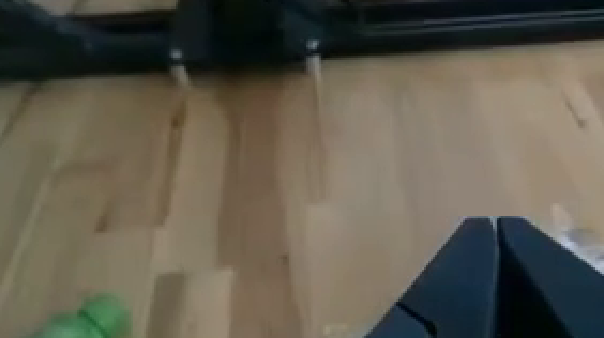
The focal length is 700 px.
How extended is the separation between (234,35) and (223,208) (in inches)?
6.86

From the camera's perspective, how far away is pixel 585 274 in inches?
3.09

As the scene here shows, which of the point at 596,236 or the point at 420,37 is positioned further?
the point at 420,37

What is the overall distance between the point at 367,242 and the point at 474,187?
0.085 m

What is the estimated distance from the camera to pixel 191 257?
0.439 meters

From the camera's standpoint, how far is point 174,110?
0.558 m

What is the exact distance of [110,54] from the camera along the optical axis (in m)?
0.597

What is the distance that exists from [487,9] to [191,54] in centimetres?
26.6

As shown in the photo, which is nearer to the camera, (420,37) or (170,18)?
(420,37)

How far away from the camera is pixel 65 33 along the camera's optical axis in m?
0.591

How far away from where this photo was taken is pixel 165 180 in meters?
0.497

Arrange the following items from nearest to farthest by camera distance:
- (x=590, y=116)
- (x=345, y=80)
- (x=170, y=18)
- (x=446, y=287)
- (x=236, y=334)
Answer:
(x=446, y=287)
(x=236, y=334)
(x=590, y=116)
(x=345, y=80)
(x=170, y=18)

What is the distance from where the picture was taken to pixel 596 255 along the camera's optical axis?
31.7 cm

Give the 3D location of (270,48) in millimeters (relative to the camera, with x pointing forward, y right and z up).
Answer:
(581, -23, 100)

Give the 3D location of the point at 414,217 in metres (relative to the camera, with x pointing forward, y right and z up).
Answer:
(0.442, 0.073, -0.031)

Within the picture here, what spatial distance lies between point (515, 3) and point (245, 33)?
24.9 centimetres

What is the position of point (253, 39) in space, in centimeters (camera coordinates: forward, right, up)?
(58.0, -3.7, 10.6)

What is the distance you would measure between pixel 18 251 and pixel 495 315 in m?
0.432

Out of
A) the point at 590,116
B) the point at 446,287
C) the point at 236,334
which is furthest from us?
the point at 590,116

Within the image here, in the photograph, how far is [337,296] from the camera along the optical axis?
1.323 ft

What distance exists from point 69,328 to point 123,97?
245 mm

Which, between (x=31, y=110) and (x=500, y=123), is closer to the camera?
(x=500, y=123)

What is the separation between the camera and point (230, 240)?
0.446 m
